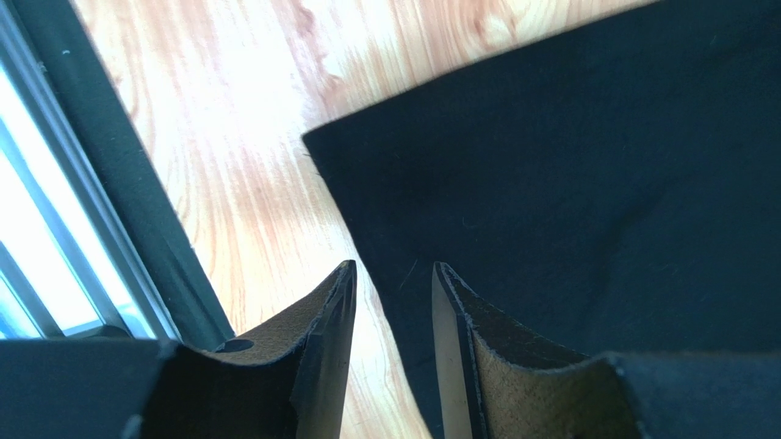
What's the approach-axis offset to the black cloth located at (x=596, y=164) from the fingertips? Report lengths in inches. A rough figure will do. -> Approx. 3 in
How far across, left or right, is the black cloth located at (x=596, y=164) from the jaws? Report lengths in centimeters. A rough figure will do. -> Right by 10 cm
